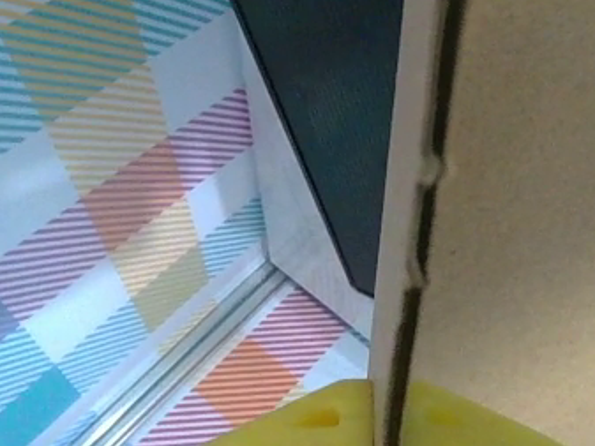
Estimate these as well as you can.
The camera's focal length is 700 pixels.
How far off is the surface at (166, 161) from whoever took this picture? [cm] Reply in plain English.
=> The camera sees the surface at (166, 161) at a depth of 60.7 cm.
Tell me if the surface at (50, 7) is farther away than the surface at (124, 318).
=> No
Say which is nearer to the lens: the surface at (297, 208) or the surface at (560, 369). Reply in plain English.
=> For the surface at (297, 208) versus the surface at (560, 369), closer to the camera is the surface at (560, 369).
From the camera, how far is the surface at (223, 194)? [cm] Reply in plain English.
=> The range from the camera to the surface at (223, 194) is 71.3 cm.
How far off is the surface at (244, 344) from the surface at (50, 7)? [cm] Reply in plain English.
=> Taking depth into account, the surface at (50, 7) and the surface at (244, 344) are 53.3 cm apart.
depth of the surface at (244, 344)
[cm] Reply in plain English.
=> The scene depth at the surface at (244, 344) is 87.2 cm.
